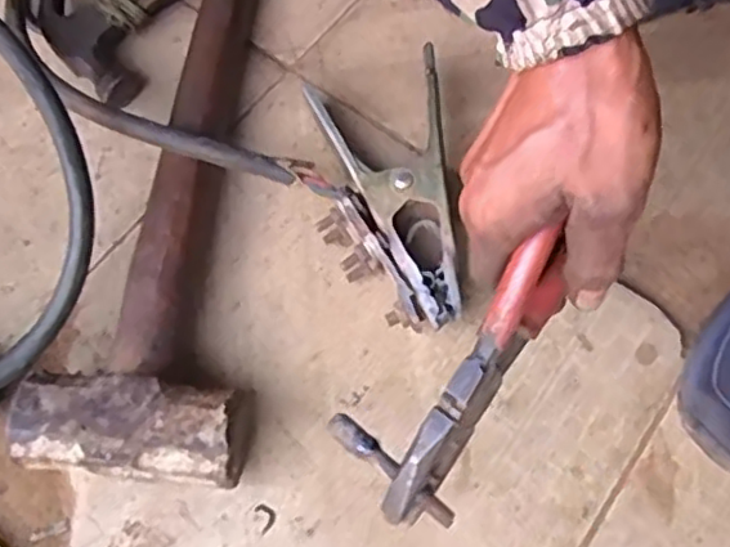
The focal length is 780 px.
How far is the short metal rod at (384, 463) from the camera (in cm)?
33.5
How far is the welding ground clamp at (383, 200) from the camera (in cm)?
44.9
